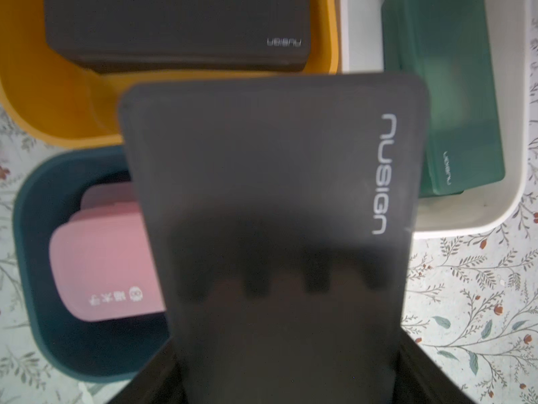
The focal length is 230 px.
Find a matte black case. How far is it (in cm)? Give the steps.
Location: (112, 35)
Opposite edges: (46, 36), (309, 36)
Size in pixels = 309 - 46 = 263 px
Actual size ≈ 18.6 cm
Distance = focal length · actual size / size in pixels = 230 · 18.6 / 263 = 16.3 cm
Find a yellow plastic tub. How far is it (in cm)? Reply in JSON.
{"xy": [61, 100], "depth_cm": 18.8}
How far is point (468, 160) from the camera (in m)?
0.196
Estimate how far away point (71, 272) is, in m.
0.161
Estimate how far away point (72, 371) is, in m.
0.165
